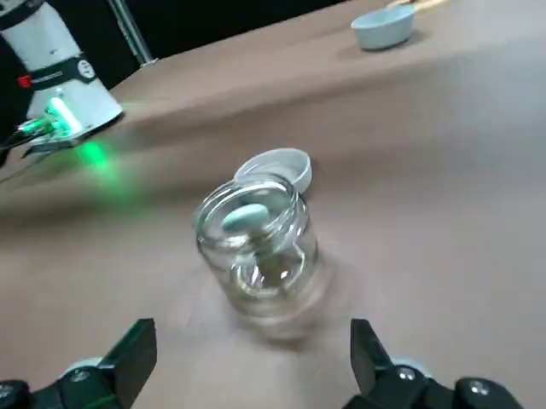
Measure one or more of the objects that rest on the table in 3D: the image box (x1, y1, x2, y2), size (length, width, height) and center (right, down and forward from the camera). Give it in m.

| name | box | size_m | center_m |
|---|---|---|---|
| clear glass jar | [195, 174, 328, 337] | [0.101, 0.082, 0.061] | [-0.005, 0.032, 0.247] |

